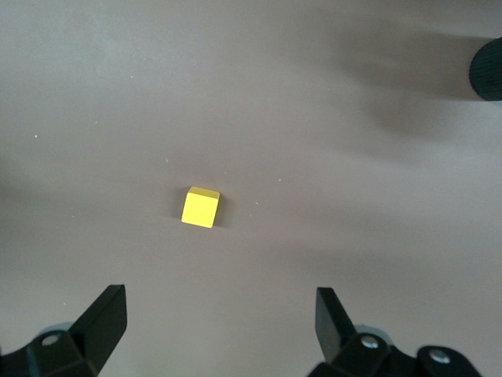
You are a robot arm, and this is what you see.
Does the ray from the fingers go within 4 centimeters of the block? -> nope
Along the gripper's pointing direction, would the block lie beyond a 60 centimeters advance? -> nope
